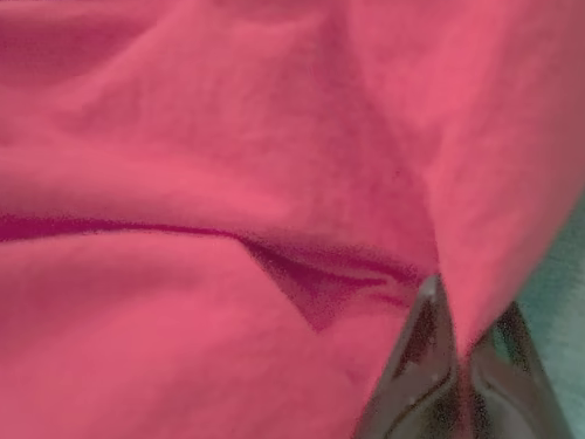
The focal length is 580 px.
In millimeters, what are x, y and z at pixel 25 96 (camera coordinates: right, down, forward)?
(-52, -25, 135)

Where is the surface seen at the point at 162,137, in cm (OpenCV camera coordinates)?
(-2.4, -1.6, 12.3)

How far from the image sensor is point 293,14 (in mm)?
117

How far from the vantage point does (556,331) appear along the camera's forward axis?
0.092 m

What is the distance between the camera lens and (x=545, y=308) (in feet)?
0.309

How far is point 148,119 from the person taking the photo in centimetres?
12.4

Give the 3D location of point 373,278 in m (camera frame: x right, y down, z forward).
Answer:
(0.015, 0.011, 0.107)

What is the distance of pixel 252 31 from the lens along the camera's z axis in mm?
119

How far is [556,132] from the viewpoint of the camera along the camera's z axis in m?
0.085

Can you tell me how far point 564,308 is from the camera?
0.303 ft

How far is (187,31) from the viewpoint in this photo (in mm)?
124

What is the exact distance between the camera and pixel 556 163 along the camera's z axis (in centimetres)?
8.5
